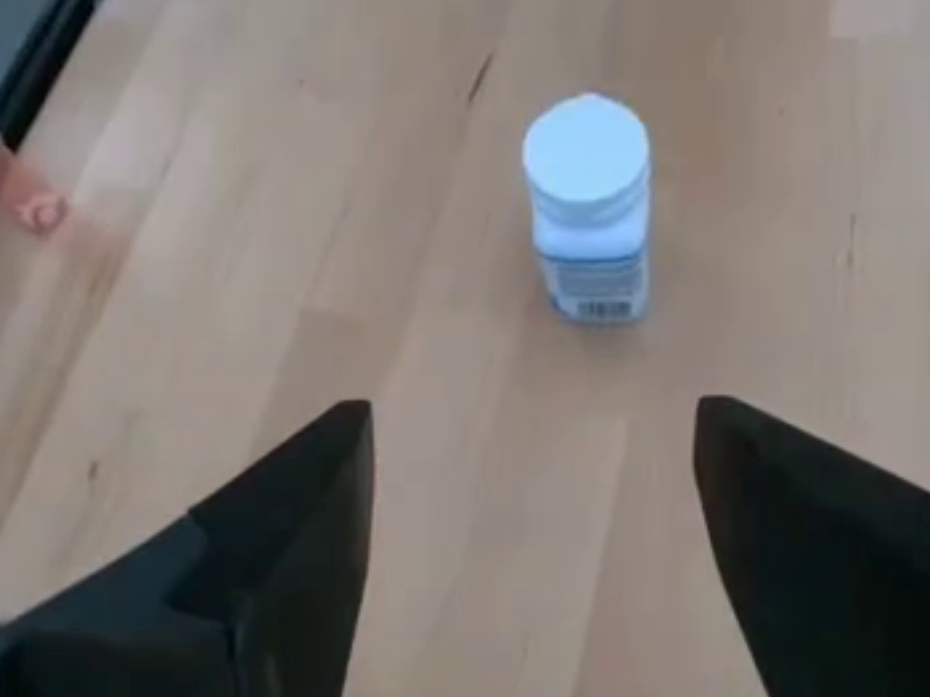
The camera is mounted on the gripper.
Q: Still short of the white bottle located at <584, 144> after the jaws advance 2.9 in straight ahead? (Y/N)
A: Y
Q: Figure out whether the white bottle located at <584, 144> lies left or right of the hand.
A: Right, as far as I can tell.
